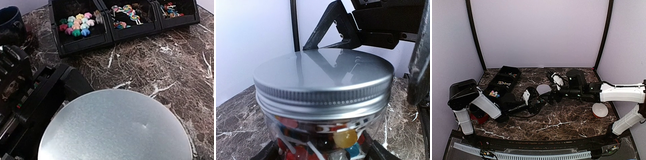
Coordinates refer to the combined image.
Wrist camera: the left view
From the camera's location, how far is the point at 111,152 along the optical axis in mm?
90

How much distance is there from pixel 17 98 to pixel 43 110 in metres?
0.03

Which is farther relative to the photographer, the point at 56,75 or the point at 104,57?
the point at 104,57

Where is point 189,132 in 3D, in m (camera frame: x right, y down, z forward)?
(0.144, 0.094, 0.307)

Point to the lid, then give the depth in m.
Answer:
(115,154), 0.090 m

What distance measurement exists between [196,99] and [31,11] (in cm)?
55.8

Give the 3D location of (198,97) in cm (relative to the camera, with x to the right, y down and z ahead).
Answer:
(17.9, 3.6, 34.7)

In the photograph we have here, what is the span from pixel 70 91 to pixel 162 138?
9.9cm

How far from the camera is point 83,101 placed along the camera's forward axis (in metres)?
0.11

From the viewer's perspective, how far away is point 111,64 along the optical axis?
1.357 ft

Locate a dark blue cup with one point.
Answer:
(6, 20)

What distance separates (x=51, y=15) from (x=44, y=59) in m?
0.10

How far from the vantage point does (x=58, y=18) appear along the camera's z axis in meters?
0.50

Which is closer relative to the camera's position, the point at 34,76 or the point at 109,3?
the point at 34,76

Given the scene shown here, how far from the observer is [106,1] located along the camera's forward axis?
0.51 metres

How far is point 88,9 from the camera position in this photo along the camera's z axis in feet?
1.70

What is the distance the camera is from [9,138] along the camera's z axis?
0.15 m

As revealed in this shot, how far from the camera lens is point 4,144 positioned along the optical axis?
0.483 feet

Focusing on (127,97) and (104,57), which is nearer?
(127,97)
